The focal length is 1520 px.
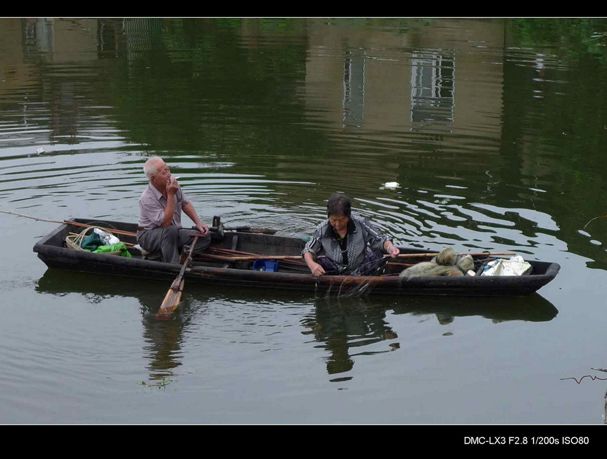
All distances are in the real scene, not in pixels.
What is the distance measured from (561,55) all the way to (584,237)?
83.2ft

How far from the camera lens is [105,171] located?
26.0 meters

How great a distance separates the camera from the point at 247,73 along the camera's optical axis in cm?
4162

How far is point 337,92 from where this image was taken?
38531 mm

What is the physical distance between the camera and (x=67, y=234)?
19344 millimetres

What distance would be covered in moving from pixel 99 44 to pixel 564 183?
2921 centimetres

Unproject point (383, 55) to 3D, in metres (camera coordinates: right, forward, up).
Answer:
(2.34, 44.66, 5.11)

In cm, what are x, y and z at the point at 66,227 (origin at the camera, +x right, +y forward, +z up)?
(-300, 1927, 3)

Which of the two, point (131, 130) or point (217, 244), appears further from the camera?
point (131, 130)

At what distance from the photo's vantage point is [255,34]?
55094 mm

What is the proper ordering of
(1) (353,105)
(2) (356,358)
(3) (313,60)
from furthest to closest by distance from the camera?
(3) (313,60)
(1) (353,105)
(2) (356,358)

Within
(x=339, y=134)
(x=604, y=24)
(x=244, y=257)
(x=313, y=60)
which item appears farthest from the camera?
(x=604, y=24)

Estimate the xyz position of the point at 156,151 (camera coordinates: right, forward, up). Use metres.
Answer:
(-2.72, 28.16, 1.45)

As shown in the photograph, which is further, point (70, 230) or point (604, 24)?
point (604, 24)

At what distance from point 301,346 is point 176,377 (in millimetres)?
1759

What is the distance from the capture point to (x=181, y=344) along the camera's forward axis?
50.6ft

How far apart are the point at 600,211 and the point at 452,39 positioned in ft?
89.3

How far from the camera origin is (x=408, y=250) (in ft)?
58.5

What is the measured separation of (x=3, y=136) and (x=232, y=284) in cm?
1352

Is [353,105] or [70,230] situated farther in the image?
[353,105]

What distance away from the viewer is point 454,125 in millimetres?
32875

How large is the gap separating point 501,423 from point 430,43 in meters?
36.6

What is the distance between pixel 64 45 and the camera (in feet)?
166
